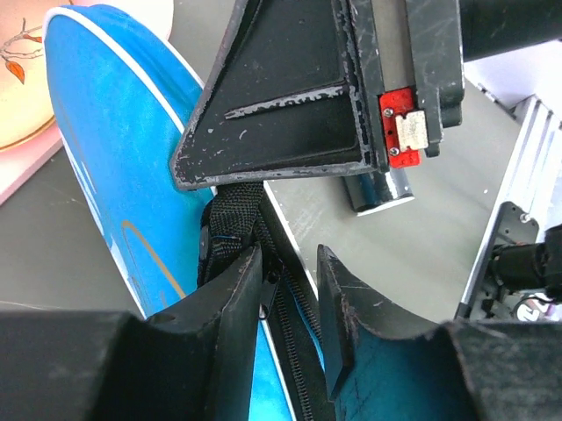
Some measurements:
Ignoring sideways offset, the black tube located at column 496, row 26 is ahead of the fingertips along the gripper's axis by 0.9cm.
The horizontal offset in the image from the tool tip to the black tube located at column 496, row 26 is 5.2cm to the right.
